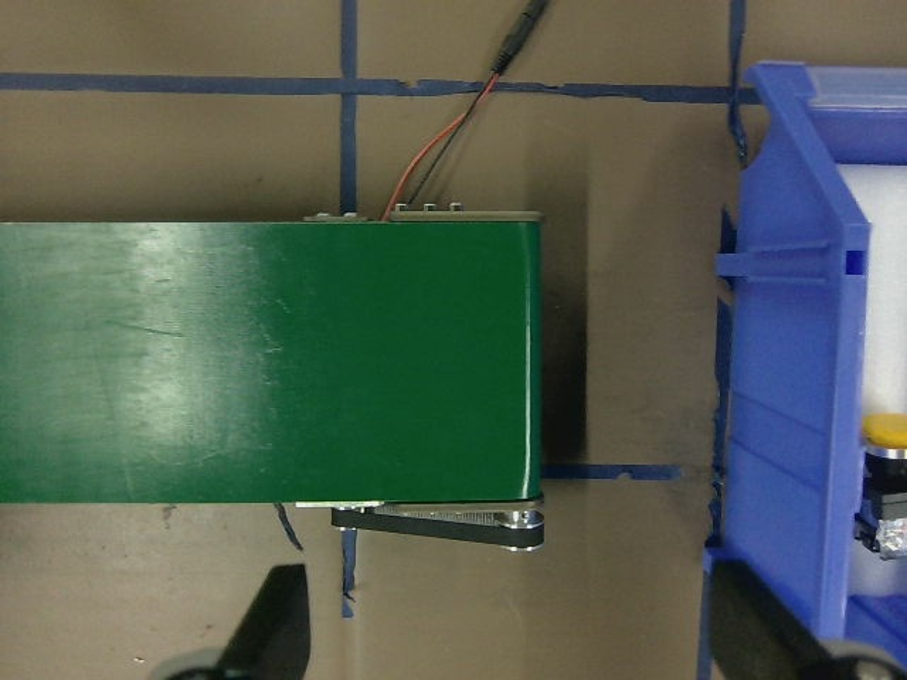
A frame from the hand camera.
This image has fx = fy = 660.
<question>If the gripper moves 0.49 m in the direction it points, is it still short of the yellow button, or not? Answer yes or no.</question>
<answer>no</answer>
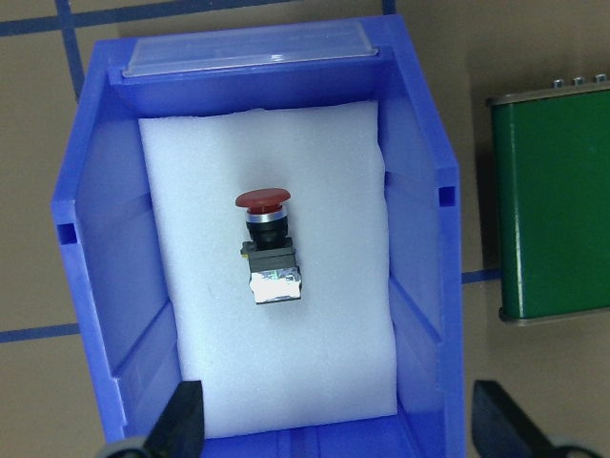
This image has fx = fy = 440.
<question>If the gripper moves 0.2 m in the direction it points, is it still short of the red button, or not? Answer yes or no.</question>
<answer>no</answer>
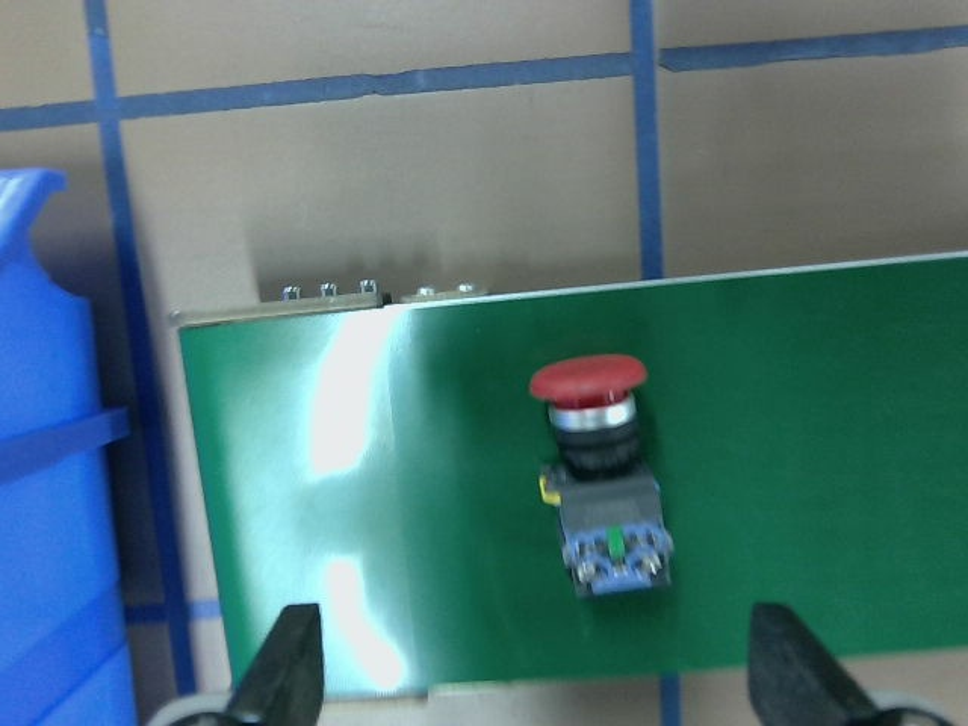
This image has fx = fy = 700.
<question>If the gripper moves 0.06 m in the direction it points, is it still short of the red button, or not? Answer yes or no.</question>
<answer>yes</answer>
